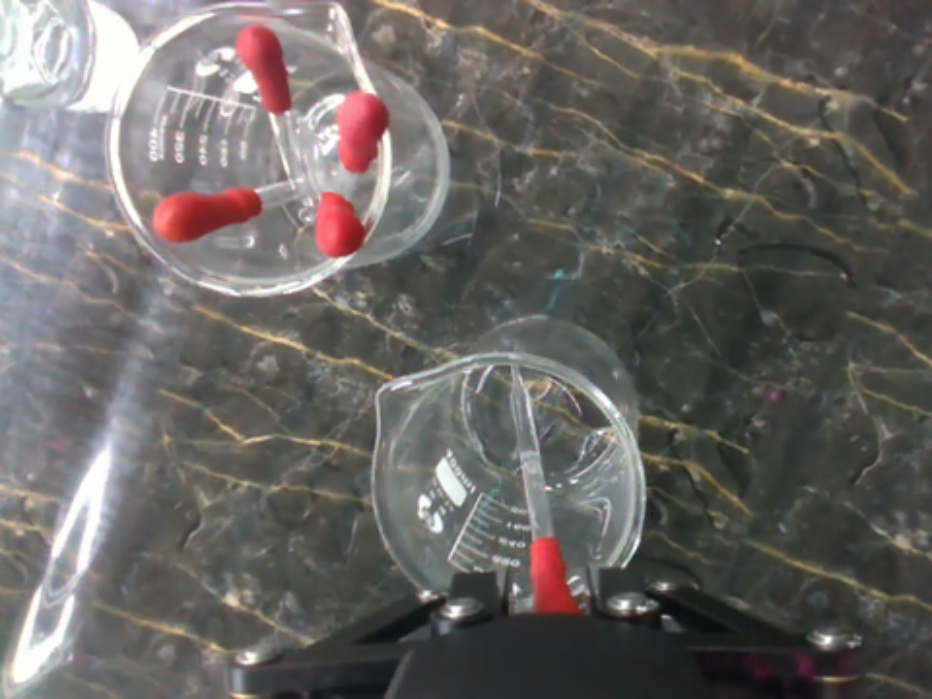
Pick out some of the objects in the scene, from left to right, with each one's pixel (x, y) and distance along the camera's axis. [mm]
clear glass beaker: [189, 117], 284 mm
clear glass beaker: [449, 494], 326 mm

